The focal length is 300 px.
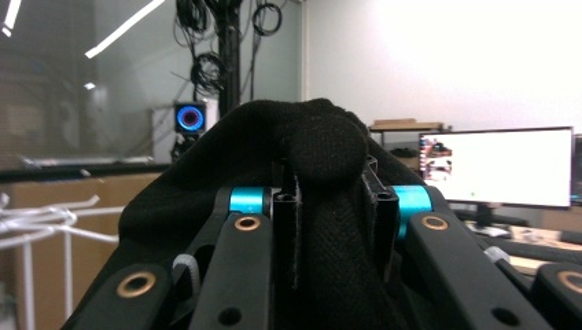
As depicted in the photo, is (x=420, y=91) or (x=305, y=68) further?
(x=305, y=68)

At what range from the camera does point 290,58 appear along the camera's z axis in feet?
12.11

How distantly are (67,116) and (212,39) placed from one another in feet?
4.53

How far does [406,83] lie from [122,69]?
8.605 ft

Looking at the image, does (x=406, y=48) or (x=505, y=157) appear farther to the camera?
(x=406, y=48)

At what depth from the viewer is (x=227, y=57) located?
51.55 inches

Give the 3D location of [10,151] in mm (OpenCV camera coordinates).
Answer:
(-1734, -78, 1832)

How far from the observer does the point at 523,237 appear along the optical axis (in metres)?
1.38

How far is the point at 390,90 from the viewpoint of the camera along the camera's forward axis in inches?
125.37

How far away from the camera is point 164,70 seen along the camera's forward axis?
2562mm

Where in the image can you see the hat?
(323, 147)

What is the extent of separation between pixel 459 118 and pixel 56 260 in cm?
319.2

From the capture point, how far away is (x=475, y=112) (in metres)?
2.69

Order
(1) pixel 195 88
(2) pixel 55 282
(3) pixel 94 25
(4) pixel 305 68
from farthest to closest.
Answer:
(4) pixel 305 68
(3) pixel 94 25
(2) pixel 55 282
(1) pixel 195 88

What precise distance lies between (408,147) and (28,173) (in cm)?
306.0

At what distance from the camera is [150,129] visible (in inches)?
97.04

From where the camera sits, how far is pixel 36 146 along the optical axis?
1923 mm

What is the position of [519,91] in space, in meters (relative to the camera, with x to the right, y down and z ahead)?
(1.921, -0.614, 2.487)

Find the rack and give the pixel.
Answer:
[41, 220]
